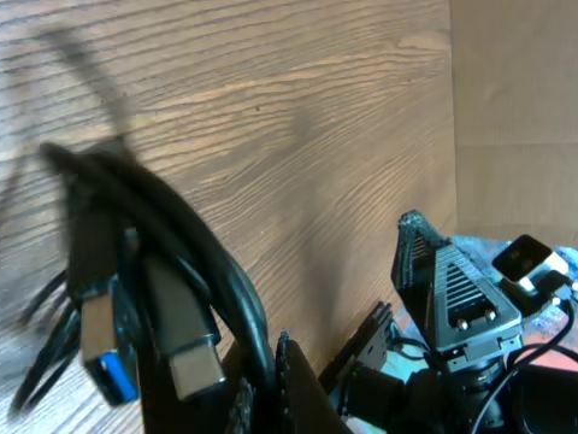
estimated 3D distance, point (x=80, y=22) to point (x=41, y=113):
63 mm
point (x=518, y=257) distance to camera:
350 mm
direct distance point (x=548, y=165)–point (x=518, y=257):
540 mm
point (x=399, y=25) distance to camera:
587 mm
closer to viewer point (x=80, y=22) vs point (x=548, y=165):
point (x=80, y=22)
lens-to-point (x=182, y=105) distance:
300 mm
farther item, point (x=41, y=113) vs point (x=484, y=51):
point (x=484, y=51)
